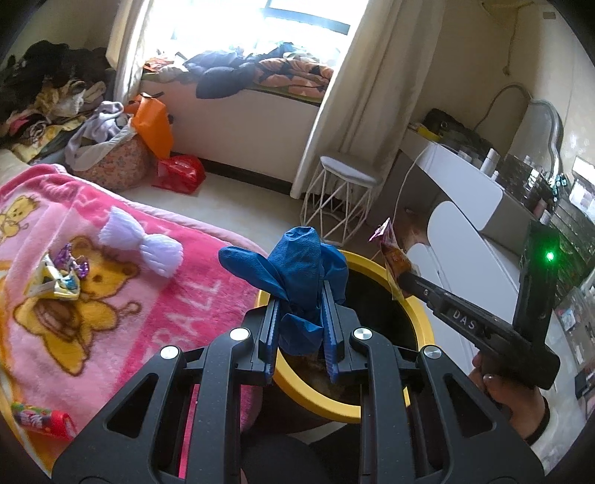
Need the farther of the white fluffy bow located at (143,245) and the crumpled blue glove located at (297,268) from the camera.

the white fluffy bow

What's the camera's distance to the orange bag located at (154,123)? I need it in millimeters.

about 1076 mm

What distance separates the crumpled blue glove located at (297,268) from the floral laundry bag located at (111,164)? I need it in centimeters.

about 143.8 cm

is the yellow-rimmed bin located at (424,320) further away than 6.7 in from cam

yes

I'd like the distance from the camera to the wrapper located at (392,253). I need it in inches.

about 8.7 in

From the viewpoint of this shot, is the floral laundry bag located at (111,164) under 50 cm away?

no

